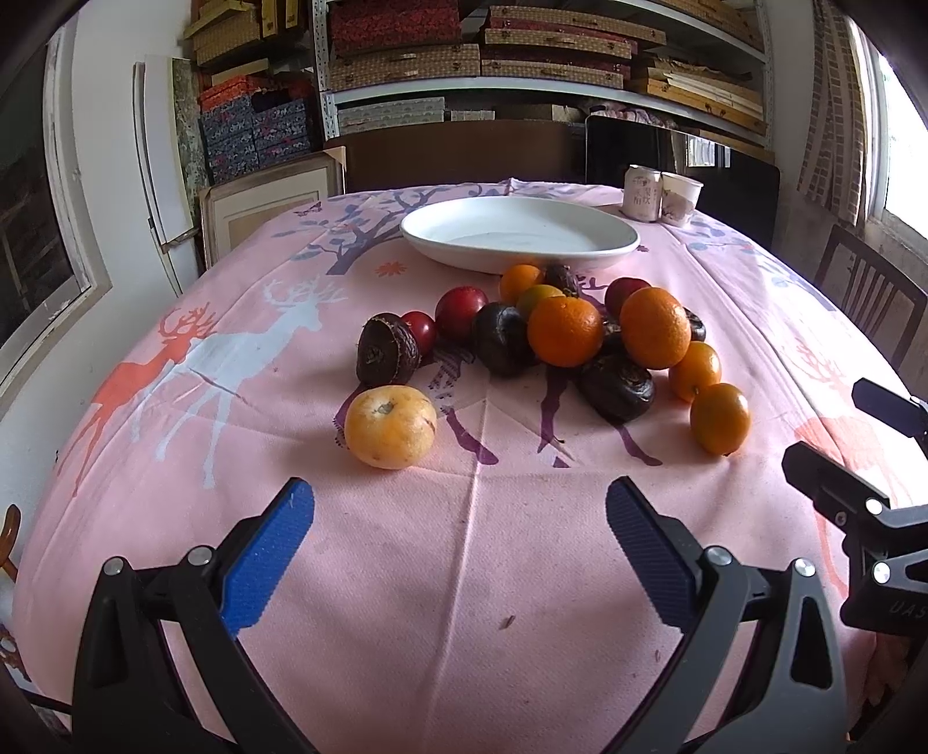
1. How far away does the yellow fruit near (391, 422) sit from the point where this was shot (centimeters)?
About 15.2 centimeters
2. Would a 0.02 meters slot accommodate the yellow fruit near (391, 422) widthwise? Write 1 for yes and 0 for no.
0
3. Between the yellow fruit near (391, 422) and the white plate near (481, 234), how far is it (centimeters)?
About 31.3 centimeters
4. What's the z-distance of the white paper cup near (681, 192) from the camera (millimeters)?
About 428 millimeters
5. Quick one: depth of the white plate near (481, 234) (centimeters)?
About 39.4 centimeters
